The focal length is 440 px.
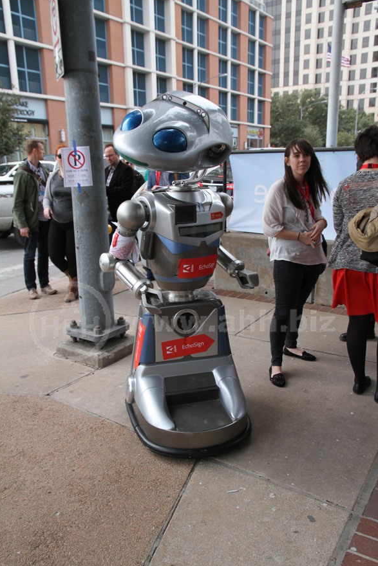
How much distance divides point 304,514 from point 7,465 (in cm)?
165

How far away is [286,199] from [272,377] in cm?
136

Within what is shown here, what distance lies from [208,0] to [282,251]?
4759cm

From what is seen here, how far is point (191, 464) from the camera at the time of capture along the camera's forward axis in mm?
2509

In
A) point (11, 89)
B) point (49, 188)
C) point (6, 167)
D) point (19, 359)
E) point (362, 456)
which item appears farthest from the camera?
point (11, 89)

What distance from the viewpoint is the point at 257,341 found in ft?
14.0

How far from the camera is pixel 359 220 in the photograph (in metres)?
2.82

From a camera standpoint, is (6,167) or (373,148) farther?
(6,167)

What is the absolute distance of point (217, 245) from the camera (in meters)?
2.77

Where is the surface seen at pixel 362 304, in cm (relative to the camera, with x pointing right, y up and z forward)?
(121, -15, 306)

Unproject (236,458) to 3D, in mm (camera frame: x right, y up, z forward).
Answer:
(273, -1018, 2552)

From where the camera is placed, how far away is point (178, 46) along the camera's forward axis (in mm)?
39095

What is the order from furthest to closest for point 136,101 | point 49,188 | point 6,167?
point 136,101 → point 6,167 → point 49,188

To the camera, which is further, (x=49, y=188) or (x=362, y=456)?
(x=49, y=188)

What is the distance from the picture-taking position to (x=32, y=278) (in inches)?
229

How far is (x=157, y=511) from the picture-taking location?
215 cm

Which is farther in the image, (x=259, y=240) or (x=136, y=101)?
(x=136, y=101)

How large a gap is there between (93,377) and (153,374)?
103 centimetres

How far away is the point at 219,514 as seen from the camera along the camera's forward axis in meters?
2.13

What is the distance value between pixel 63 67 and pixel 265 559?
3503 millimetres

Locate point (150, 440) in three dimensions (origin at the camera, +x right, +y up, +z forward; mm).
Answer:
(-227, -924, 2582)

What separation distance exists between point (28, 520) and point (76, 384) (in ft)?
4.61

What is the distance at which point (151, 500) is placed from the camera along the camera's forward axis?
2.22 metres
